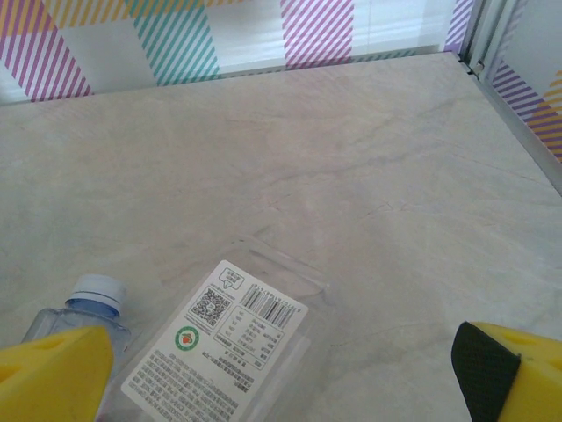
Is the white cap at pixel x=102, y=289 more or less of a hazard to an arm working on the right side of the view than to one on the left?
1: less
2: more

1

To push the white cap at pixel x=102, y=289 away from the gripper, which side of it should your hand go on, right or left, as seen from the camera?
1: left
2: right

2

